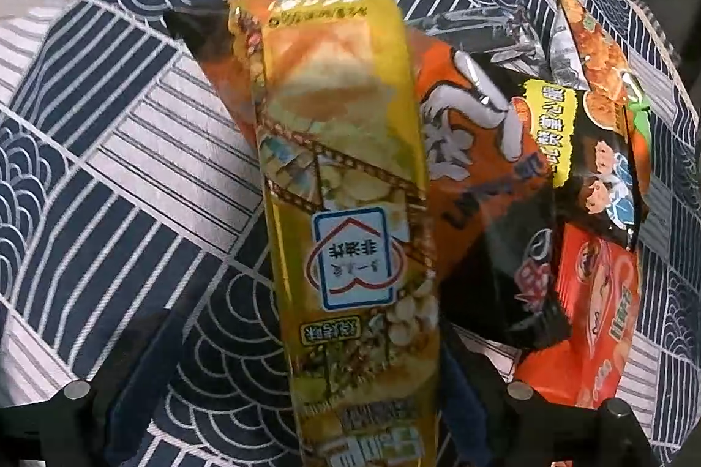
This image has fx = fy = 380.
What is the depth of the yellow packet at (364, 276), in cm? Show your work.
True size ~ 3.8 cm
Endpoints: (276, 292), (433, 265)
Apparent size = sqrt((433 - 276)**2 + (292 - 265)**2) = 159 px
Distance = focal length * true size / apparent size = 380 * 3.8 / 159 = 9.1 cm
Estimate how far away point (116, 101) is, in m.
0.15
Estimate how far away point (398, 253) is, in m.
0.08
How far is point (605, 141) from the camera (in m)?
0.14
